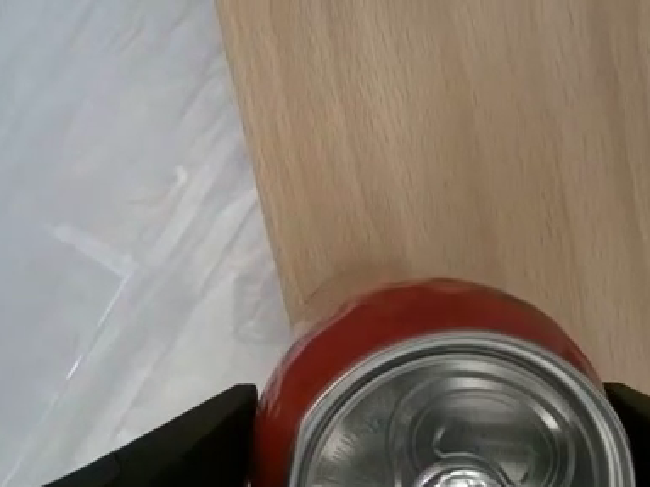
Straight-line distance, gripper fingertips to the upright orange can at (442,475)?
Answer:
0.030 meters.
